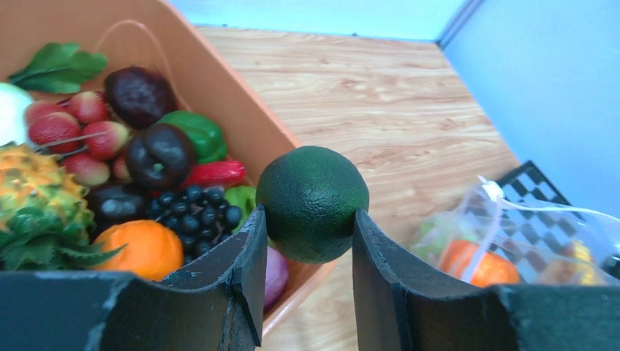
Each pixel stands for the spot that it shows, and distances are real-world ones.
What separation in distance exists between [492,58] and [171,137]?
0.830 m

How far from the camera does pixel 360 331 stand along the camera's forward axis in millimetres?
107

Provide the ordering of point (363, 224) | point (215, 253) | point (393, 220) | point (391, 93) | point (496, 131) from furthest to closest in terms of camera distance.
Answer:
1. point (496, 131)
2. point (391, 93)
3. point (393, 220)
4. point (363, 224)
5. point (215, 253)

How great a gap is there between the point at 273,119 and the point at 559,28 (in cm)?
72.9

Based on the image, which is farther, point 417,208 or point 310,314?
point 417,208

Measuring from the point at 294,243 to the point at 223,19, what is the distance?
1.984 feet

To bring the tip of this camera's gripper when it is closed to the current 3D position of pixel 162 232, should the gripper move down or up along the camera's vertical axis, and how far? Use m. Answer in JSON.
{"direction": "down", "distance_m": 0.029}

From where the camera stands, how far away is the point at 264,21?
64.7 cm

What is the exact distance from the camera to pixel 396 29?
81.2 cm

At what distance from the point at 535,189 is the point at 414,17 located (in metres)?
0.505

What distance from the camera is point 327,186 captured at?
136 millimetres

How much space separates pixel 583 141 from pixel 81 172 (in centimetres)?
88.2

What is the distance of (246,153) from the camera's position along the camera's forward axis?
0.363m

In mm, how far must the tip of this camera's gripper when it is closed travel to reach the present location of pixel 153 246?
172

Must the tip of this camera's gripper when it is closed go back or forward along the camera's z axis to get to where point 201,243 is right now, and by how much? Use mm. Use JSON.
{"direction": "forward", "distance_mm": 144}

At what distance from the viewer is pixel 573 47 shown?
659mm

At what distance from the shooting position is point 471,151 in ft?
2.236

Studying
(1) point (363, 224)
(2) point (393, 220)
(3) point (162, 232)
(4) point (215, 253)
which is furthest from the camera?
(2) point (393, 220)

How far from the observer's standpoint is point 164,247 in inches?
10.30

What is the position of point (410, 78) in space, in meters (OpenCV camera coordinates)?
(0.223, -0.235, 0.741)

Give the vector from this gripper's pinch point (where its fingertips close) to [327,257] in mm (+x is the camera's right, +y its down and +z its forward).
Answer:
(7, 19, -5)

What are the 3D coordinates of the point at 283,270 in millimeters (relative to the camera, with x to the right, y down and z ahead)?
(-29, 81, 279)

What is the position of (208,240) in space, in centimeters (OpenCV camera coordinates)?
(-10.3, 5.9, 30.1)

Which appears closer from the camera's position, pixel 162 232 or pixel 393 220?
pixel 162 232

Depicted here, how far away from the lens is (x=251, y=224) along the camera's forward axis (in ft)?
0.388

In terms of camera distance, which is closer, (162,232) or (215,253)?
(215,253)

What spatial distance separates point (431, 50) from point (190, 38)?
2.310 ft
